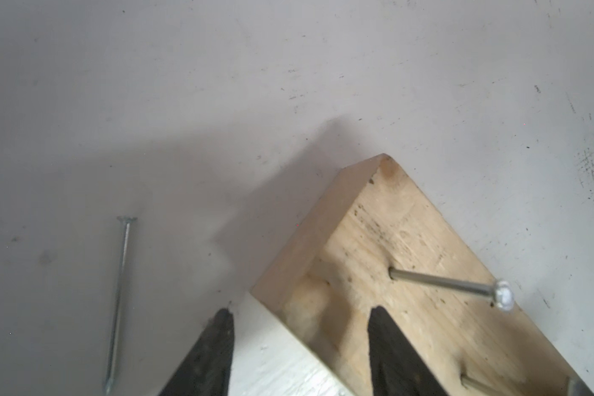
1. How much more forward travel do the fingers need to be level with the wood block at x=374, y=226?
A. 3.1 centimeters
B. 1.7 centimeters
A
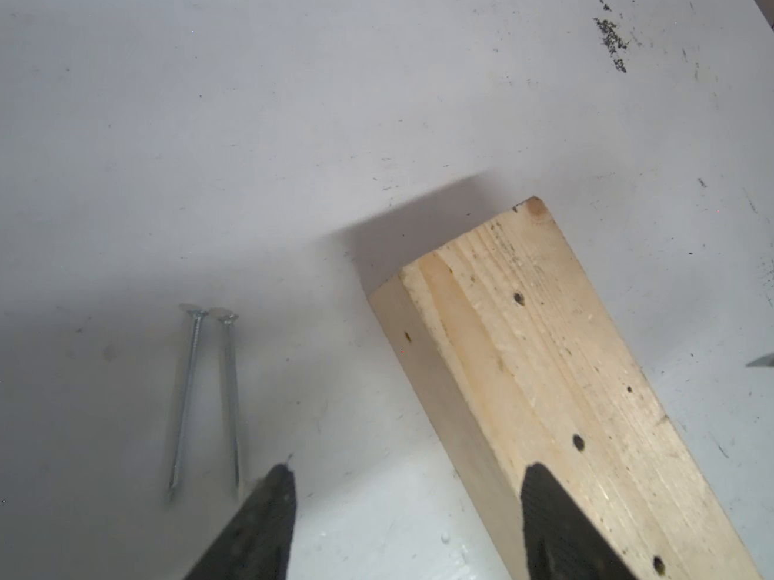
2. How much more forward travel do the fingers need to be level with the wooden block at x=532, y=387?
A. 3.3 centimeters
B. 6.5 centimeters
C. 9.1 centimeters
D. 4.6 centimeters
D
